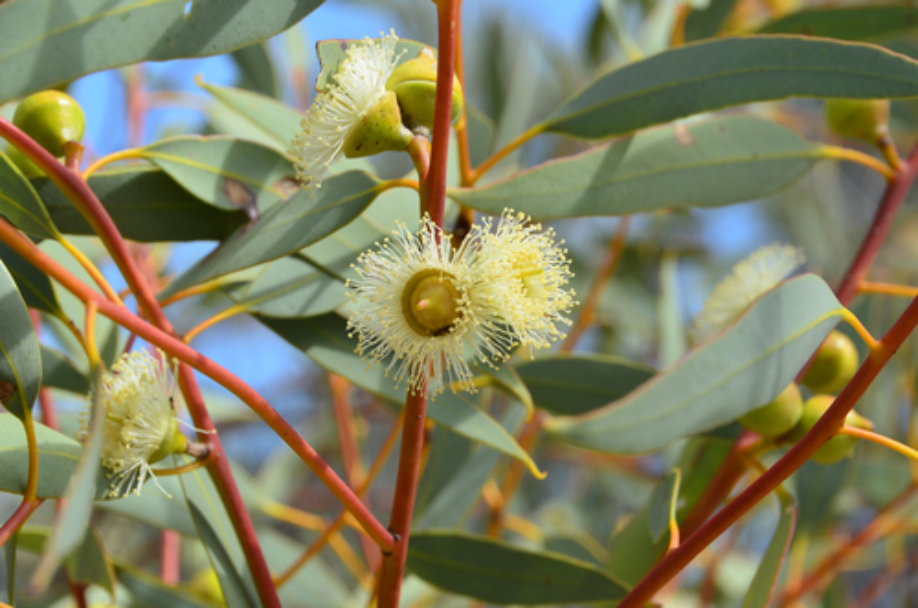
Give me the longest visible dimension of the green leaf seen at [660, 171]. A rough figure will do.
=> around 6 cm
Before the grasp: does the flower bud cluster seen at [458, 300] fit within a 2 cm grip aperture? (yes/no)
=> no
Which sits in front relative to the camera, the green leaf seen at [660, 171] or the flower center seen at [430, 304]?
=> the flower center
